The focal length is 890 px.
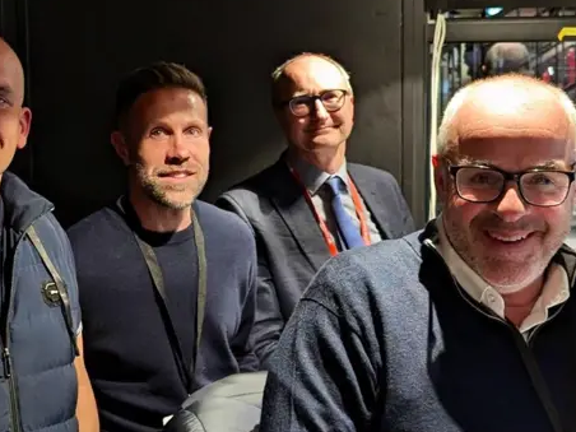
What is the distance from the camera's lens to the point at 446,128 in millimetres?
1456

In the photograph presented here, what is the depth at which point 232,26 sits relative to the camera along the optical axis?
2869mm

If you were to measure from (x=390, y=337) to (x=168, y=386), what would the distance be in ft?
2.40

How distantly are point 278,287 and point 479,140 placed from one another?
0.98 metres

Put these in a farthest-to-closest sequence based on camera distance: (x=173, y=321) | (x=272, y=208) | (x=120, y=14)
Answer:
1. (x=120, y=14)
2. (x=272, y=208)
3. (x=173, y=321)

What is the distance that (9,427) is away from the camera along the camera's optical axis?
1485 millimetres

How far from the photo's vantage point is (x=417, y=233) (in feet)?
5.04

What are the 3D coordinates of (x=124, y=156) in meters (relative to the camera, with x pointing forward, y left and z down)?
(2.13, 0.39, -0.14)

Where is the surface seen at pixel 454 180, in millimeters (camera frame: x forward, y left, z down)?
(1421, -262, -56)

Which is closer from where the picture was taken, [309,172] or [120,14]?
[309,172]

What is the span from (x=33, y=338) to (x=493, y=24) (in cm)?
195

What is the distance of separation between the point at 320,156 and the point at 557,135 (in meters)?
1.05

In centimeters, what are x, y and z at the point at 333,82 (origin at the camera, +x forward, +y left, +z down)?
(241, -12, -36)

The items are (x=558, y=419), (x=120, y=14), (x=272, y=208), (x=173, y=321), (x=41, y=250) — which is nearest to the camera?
(x=558, y=419)

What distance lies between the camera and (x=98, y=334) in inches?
76.4

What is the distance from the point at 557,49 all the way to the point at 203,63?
3.85 ft

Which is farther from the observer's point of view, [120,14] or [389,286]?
[120,14]

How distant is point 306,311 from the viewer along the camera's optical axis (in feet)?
4.66

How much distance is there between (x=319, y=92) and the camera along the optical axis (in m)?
2.41

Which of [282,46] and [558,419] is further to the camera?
[282,46]

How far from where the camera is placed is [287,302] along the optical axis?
89.1 inches

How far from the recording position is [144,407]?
1942 mm

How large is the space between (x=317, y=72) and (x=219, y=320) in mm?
765
